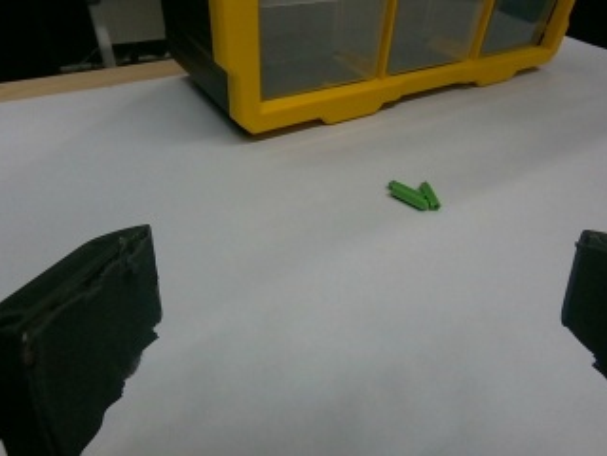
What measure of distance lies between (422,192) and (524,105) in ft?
0.679

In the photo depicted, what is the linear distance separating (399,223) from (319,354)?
103mm

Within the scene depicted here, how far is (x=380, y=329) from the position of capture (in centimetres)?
19.2

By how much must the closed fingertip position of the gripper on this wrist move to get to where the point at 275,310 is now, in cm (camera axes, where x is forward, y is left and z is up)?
(8.4, 2.8, -3.2)

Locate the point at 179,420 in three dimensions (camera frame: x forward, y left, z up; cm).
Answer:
(15.7, 4.7, -7.3)

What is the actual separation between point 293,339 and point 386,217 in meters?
0.103

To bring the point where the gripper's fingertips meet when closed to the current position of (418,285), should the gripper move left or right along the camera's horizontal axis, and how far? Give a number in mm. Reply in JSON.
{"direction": "right", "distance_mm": 45}

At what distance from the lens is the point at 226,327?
0.188 meters

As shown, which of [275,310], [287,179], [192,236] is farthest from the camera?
[287,179]

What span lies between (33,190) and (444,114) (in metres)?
0.319

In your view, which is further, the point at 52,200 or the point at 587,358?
the point at 52,200

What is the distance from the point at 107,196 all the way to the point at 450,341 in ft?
0.689

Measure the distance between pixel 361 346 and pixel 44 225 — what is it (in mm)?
183

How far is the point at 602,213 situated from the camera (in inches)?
10.51

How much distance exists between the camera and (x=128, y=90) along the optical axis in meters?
0.365

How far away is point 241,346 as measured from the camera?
0.182 meters

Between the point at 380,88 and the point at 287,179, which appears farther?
the point at 380,88

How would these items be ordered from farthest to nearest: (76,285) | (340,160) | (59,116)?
(59,116)
(340,160)
(76,285)

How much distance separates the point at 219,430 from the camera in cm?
15.5

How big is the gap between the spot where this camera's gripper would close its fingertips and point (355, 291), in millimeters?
98

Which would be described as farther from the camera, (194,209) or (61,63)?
(61,63)

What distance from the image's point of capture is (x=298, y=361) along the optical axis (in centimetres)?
17.7

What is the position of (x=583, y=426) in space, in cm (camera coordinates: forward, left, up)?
(16.1, -11.4, -8.1)

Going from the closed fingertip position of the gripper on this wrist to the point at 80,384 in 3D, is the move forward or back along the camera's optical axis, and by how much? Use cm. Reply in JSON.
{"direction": "back", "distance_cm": 4.8}

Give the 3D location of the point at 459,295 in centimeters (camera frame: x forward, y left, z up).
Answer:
(20.9, -8.1, -3.5)

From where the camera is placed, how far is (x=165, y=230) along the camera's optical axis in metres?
0.233

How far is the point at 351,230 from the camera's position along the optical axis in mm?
241
